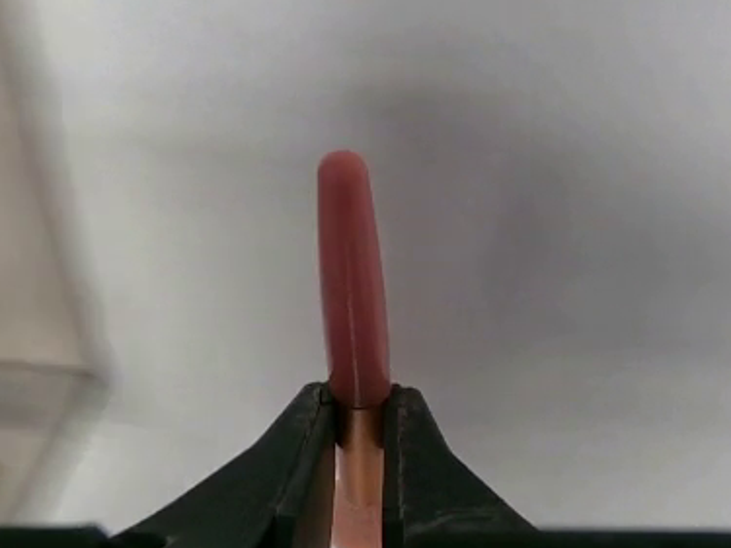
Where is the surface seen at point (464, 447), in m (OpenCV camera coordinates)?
(0.026, 0.045, 0.197)

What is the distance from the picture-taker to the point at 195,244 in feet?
0.553

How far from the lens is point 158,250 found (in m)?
0.170

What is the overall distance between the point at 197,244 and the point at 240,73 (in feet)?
0.135

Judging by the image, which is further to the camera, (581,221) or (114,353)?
(114,353)

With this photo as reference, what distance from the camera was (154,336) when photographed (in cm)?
18.6

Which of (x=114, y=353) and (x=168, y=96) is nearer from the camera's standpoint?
(x=168, y=96)

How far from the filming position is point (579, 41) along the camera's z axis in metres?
0.134

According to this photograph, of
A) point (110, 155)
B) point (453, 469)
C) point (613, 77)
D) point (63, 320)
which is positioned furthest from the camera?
point (63, 320)

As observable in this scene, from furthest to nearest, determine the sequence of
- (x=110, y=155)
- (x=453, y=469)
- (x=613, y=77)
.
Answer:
(x=110, y=155), (x=613, y=77), (x=453, y=469)

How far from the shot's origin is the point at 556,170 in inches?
5.86

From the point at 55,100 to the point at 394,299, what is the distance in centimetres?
8.0

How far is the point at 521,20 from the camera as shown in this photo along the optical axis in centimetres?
13.3

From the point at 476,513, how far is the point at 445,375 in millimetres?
101

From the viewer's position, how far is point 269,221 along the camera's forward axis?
0.163 metres

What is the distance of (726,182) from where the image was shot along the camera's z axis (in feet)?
0.478

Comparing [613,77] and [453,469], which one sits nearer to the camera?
[453,469]

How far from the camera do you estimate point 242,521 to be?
0.265 ft

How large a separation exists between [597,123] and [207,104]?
0.242 feet

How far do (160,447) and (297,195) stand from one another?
0.092 metres

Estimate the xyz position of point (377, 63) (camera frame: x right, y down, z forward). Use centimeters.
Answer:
(0.2, -3.8, 14.1)

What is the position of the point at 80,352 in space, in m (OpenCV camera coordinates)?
(-0.071, 0.020, 0.191)
